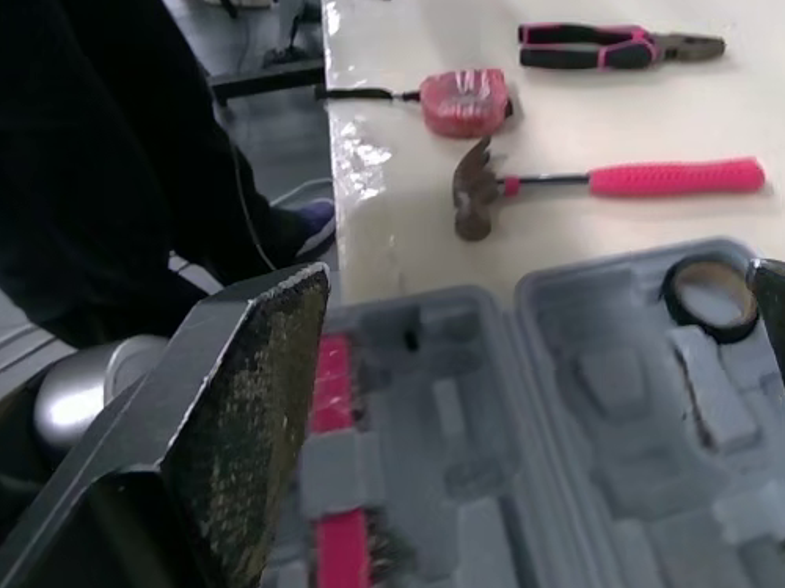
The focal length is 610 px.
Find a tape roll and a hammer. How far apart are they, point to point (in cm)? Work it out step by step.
Tape roll: at (708, 295), depth ≈ 28.7 cm
Hammer: at (478, 188), depth ≈ 34.6 cm
Offset in the image plane ≈ 12.2 cm
Depth offset = 34.6 - 28.7 = 5.9 cm
Total distance = √(offset in the image plane² + depth offset²) = √(12.2² + 5.9²) = 13.6 cm
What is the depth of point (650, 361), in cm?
26.5
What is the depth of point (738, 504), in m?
0.221
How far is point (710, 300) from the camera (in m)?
0.285
